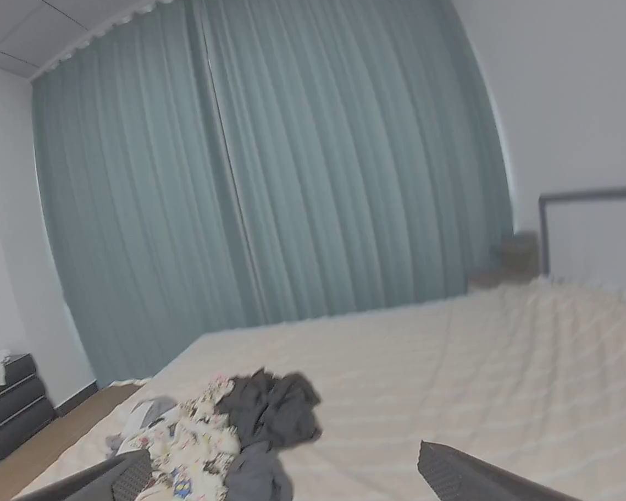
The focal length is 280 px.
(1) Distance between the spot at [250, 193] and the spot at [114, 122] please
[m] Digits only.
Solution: 1.18
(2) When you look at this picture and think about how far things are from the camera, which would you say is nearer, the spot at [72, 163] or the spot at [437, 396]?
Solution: spot at [437, 396]
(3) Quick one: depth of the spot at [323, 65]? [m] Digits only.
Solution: 1.66
